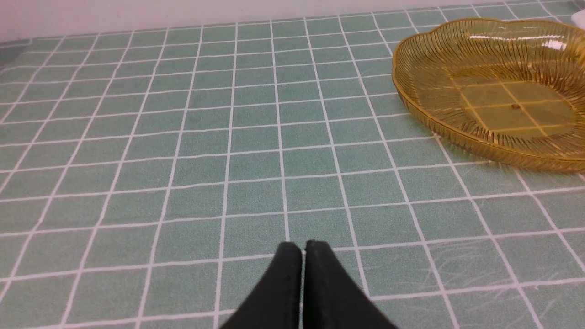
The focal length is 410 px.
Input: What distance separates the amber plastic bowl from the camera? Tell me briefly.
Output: 43.3cm, roughly.
